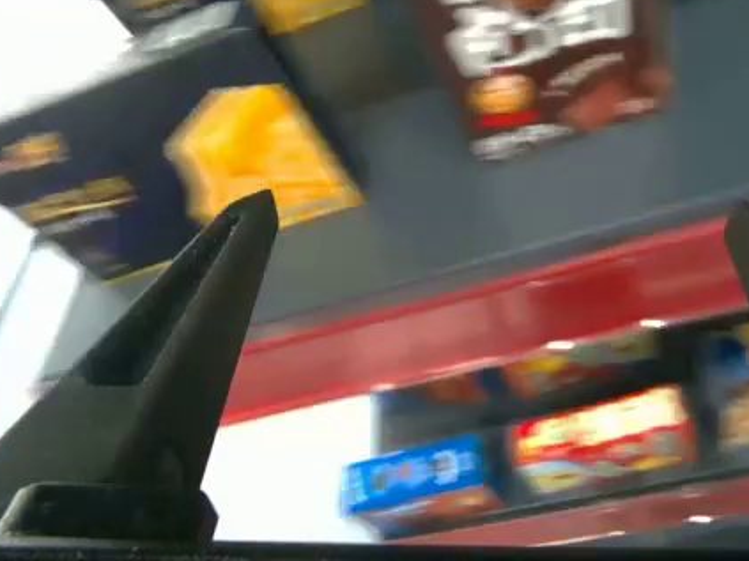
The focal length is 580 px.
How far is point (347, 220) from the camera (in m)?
0.297
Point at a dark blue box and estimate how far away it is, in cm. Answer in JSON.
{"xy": [154, 163], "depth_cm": 26.7}
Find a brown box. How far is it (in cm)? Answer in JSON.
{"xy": [533, 30], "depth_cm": 22.7}
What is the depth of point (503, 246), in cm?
25.5
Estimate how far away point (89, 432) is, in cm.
7.2
